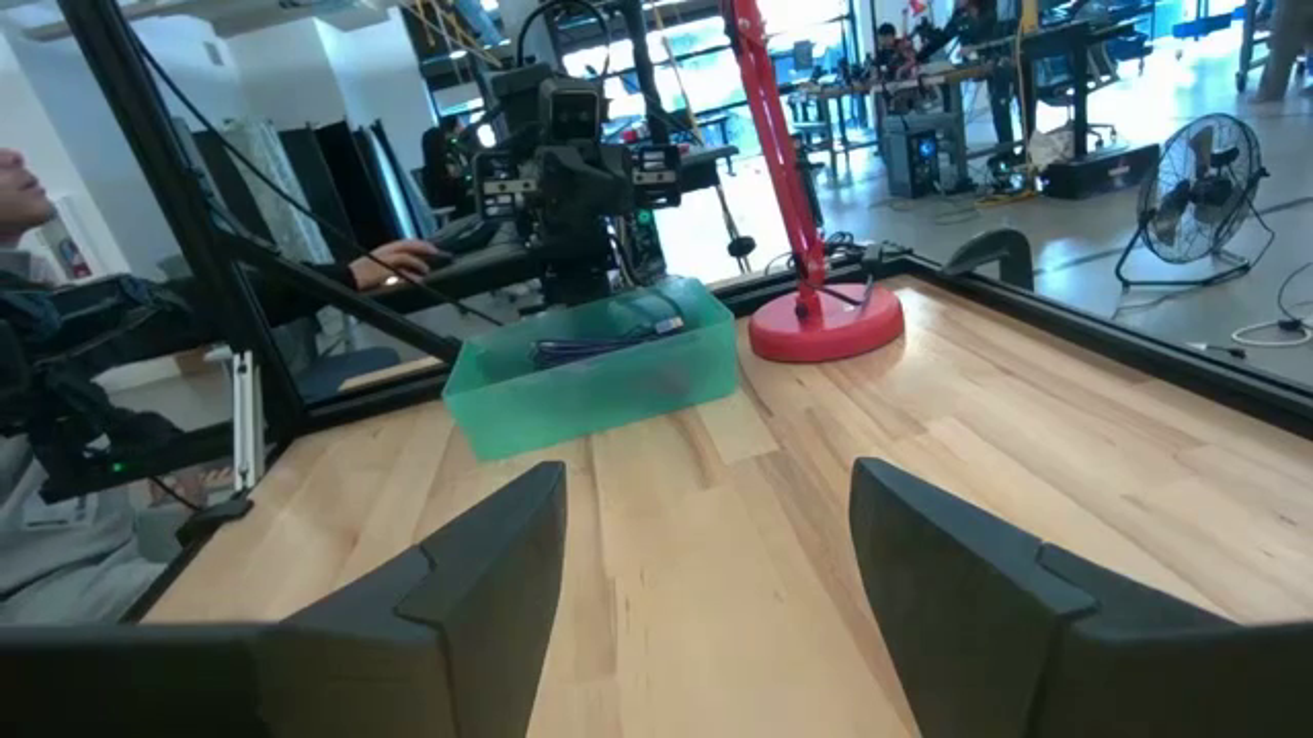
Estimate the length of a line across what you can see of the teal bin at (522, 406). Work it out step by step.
True size: about 24.3 cm
Edge pixels: (448, 407), (733, 327)
Size in the image = sqrt((733 - 448)^2 + (407 - 327)^2) = 296 px
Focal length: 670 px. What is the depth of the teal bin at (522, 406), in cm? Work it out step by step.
Depth = focal length * true size / size in the image = 670 * 24.3 / 296 = 55.0 cm
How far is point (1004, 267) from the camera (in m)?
0.69
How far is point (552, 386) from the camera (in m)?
0.55
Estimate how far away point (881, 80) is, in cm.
471.7
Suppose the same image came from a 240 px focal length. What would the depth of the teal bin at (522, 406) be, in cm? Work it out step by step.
Depth = focal length * true size / size in the image = 240 * 24.3 / 296 = 19.7 cm
